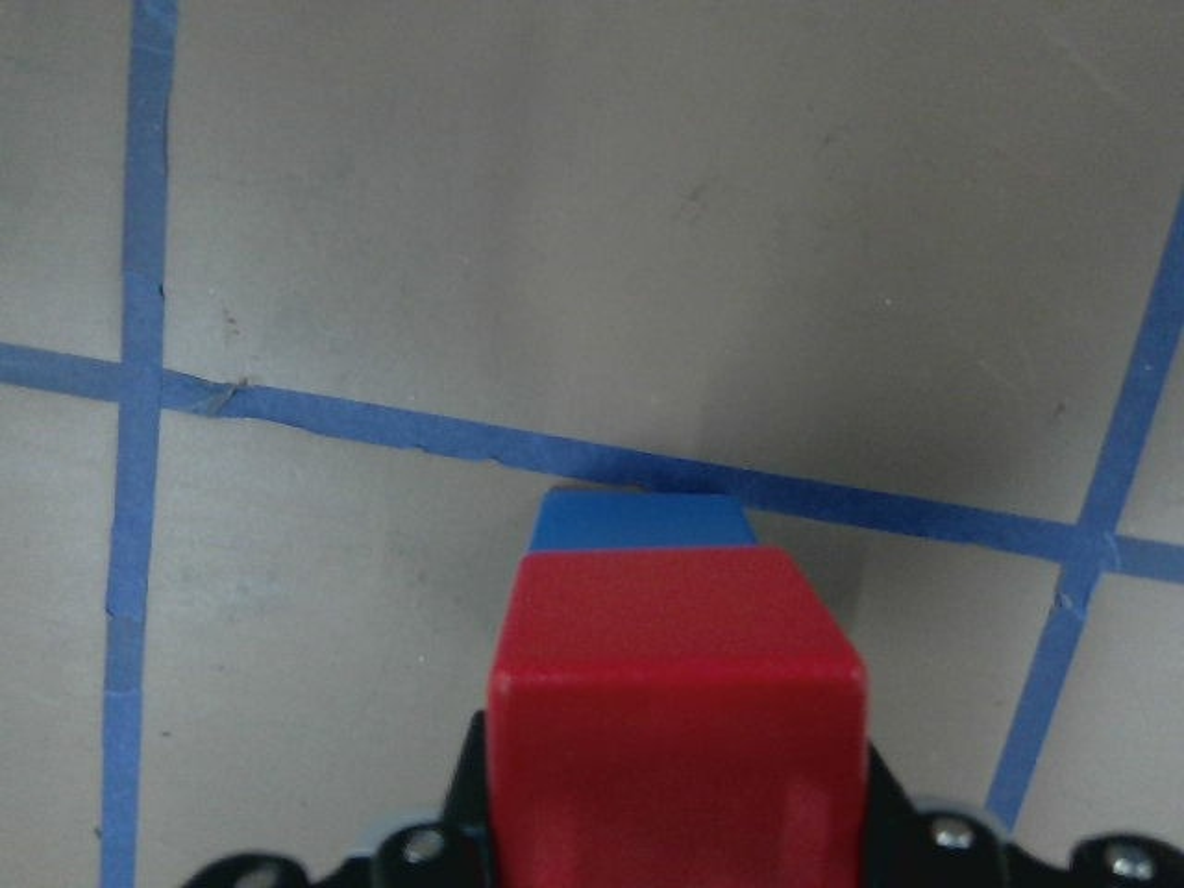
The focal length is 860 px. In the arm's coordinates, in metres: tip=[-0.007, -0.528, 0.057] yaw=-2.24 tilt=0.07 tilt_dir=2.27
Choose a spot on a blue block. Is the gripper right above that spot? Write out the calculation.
Blue block: at (578, 518)
Where the gripper would land: (659, 753)
Error right in the picture ≈ -0.016 m
Error up in the picture ≈ 0.036 m
Picture right, in the arm's axes = (cos(yaw), sin(yaw)) = (cos(-2.24), sin(-2.24)) = (-0.620, -0.784)
Picture up, in the arm's axes = (-sin(yaw), cos(yaw)) = (0.784, -0.620)
Move = error right · picture right + error up · picture up = -0.016 · (-0.620, -0.784) + 0.036 · (0.784, -0.620) = (0.038, -0.010) m
New position = tip + move = (-0.007, -0.528) + (0.038, -0.010) = (0.031, -0.538) m
Length of the move = √(0.038² + (-0.010)²) = 0.039 m
Lined up (within 0.02 m)? 0.039 ≥ 0.02, so no
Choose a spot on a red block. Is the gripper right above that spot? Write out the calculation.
Red block: at (676, 739)
Where the gripper would land: (659, 753)
Error right in the picture ≈ 0.000 m
Error up in the picture ≈ 0.024 m
Picture right, in the arm's axes = (cos(yaw), sin(yaw)) = (cos(-2.24), sin(-2.24)) = (-0.620, -0.784)
Picture up, in the arm's axes = (-sin(yaw), cos(yaw)) = (0.784, -0.620)
Move = error right · picture right + error up · picture up = 0.000 · (-0.620, -0.784) + 0.024 · (0.784, -0.620) = (0.019, -0.015) m
New position = tip + move = (-0.007, -0.528) + (0.019, -0.015) = (0.012, -0.543) m
Length of the move = √(0.019² + (-0.015)²) = 0.024 m
Lined up (within 0.02 m)? 0.024 ≥ 0.02, so no
